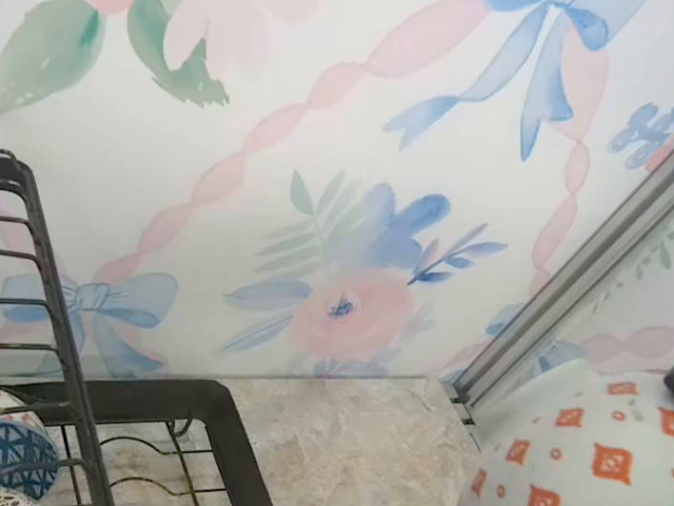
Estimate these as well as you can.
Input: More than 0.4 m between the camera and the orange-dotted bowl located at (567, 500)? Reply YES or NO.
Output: NO
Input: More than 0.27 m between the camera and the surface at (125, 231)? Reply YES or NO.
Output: YES
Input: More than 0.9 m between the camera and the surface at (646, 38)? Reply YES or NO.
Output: NO
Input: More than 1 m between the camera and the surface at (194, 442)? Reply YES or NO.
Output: NO
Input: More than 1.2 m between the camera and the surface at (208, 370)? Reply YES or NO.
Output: NO
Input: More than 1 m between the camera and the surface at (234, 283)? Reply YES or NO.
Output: NO
